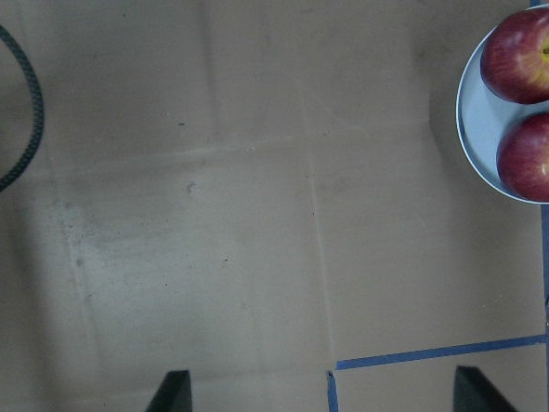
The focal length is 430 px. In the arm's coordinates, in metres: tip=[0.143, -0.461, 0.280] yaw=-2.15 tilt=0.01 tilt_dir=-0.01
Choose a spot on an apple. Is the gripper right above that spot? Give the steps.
Apple: at (541, 149)
Going straight down, the gripper lands at: (302, 256)
Gap right in the image ≈ 0.202 m
Gap up in the image ≈ 0.101 m
Image right, in the arm's axes = (cos(yaw), sin(yaw)) = (cos(-2.15), sin(-2.15)) = (-0.547, -0.837)
Image up, in the arm's axes = (-sin(yaw), cos(yaw)) = (0.837, -0.547)
Move = gap right × image right + gap up × image up = 0.202 × (-0.547, -0.837) + 0.101 × (0.837, -0.547) = (-0.026, -0.224) m
Target = tip + move = (0.143, -0.461) + (-0.026, -0.224) = (0.117, -0.685) m
Distance to move = √((-0.026)² + (-0.224)²) = 0.226 m
Lined up (within 0.02 m)? 0.226 ≥ 0.02, so no
